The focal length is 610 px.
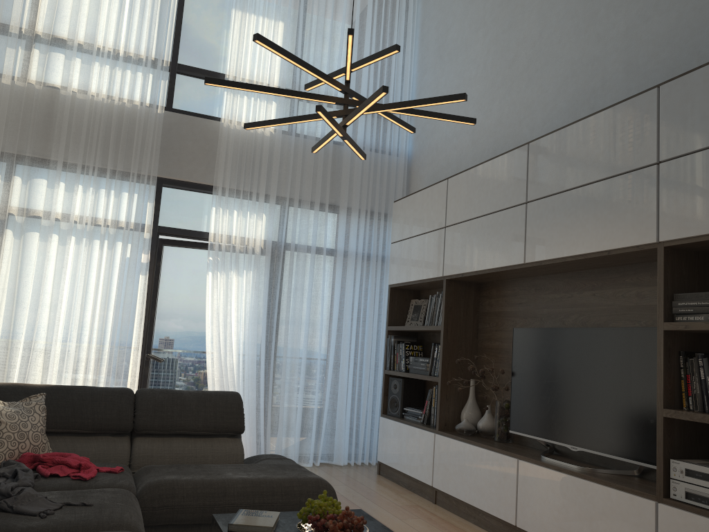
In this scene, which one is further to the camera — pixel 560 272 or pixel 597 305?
pixel 560 272

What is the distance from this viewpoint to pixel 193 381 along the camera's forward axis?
18.6 feet

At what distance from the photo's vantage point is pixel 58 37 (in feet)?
17.3

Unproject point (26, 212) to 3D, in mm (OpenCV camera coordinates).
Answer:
(-2660, -435, 4982)

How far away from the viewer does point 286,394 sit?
18.5 feet

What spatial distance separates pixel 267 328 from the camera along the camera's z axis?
5618mm

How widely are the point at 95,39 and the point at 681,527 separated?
212 inches

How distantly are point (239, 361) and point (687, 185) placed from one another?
377 cm

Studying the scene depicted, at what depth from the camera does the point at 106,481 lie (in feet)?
9.31

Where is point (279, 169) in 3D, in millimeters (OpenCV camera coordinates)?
(-710, -912, 5800)

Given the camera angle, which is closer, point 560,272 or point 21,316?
point 560,272

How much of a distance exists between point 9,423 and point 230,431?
3.89 feet

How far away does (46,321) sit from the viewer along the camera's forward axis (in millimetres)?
4971

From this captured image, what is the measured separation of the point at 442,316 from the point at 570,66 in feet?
6.52

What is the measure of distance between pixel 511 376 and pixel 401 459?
1273 millimetres

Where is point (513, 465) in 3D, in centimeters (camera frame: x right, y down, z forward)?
(96, 120, 371)

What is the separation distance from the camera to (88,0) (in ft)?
17.4

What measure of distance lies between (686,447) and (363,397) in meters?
3.37

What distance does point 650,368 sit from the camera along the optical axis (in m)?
3.11

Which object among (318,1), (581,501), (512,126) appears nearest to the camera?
(581,501)

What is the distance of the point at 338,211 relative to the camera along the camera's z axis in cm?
595

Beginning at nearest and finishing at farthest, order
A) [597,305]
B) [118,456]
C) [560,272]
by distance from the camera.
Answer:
[118,456]
[597,305]
[560,272]
